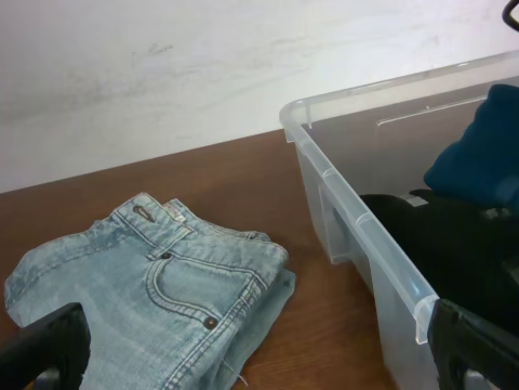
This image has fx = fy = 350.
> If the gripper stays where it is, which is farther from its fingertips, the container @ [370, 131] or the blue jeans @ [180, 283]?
The container
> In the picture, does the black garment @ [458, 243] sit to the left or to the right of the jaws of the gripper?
Right
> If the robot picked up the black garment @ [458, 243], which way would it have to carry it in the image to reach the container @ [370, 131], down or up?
Up
